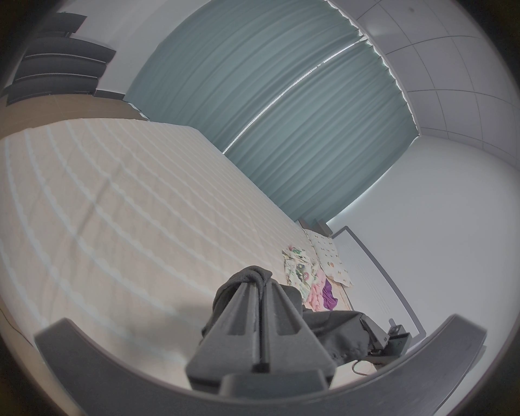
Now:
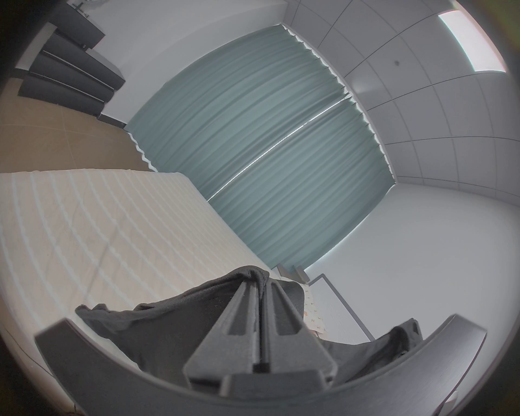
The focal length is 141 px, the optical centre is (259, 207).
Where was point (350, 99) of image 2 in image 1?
[366, 42]
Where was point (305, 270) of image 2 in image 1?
[328, 223]
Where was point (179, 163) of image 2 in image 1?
[186, 121]
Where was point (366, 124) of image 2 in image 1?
[386, 69]
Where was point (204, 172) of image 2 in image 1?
[214, 125]
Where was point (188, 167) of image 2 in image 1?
[197, 122]
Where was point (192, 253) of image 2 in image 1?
[212, 195]
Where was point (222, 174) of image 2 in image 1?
[234, 124]
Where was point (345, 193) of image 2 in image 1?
[368, 140]
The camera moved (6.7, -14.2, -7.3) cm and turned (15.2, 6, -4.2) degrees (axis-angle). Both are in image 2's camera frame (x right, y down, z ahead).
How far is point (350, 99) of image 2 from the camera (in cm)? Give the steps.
In image 1: (366, 42)
Lens distortion: too large to triangulate
Depth by eye ≈ 153.1 cm
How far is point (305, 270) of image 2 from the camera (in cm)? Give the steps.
In image 1: (328, 223)
Lens distortion: small
Without the rotation = (328, 223) rotated by (-15.2, -6, 4.2) degrees = (312, 266)
Shift in x = 312 - 305 = 7 px, too small to triangulate
Depth by eye ≈ 196.9 cm
